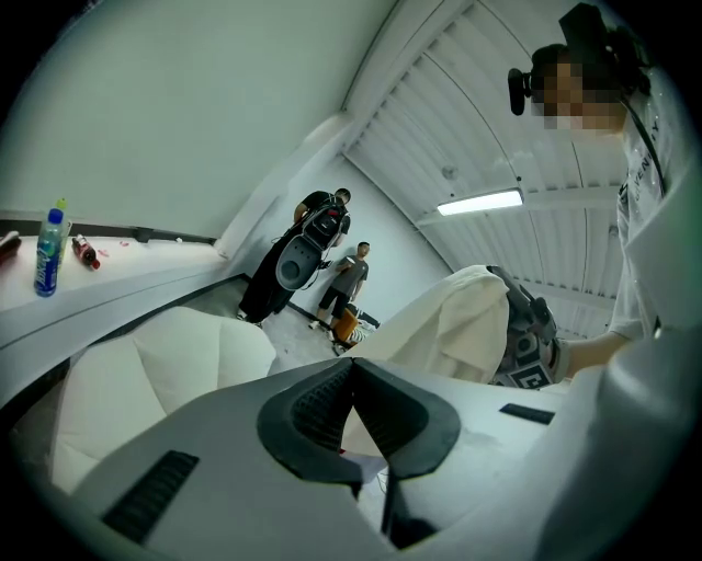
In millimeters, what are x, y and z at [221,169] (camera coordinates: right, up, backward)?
(-907, 766, -841)

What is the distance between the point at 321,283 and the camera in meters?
3.142

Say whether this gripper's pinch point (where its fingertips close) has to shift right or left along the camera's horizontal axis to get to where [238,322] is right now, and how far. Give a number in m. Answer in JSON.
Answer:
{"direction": "left", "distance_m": 0.432}

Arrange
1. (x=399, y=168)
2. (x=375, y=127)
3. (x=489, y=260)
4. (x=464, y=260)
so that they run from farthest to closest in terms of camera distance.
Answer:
(x=464, y=260) > (x=489, y=260) > (x=399, y=168) > (x=375, y=127)

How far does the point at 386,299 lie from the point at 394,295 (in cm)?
21.6

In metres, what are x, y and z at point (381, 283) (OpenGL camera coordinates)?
(0.639, -0.087, -3.558)

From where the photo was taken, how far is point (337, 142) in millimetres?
2096

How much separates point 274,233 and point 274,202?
1043 millimetres

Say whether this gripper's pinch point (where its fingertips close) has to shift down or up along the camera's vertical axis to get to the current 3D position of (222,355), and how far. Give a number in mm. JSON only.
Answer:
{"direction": "down", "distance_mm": 201}

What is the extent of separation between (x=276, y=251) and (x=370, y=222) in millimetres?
2265

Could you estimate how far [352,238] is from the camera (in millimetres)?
3204

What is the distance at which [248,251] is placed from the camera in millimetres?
2046

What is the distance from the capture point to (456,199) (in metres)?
1.996

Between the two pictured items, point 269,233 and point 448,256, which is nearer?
point 269,233

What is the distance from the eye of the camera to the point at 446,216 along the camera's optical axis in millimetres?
2648

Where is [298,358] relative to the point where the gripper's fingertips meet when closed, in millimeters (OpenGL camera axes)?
(-593, -830, -1571)

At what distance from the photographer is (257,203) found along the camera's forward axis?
1575 millimetres

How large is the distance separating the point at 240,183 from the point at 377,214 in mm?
2648

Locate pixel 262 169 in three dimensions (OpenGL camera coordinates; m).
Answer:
(-0.889, 1.102, -1.356)

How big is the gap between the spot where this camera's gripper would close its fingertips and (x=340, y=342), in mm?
2791

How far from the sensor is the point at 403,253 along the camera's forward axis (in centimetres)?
362.8

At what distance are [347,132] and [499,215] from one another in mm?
2688

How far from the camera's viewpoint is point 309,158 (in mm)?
1683

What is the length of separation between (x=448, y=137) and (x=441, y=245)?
104.31 inches

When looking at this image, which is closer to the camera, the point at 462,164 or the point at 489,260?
the point at 462,164

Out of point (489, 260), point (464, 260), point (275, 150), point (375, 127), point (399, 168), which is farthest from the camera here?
point (464, 260)

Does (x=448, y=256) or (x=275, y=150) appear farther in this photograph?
(x=448, y=256)
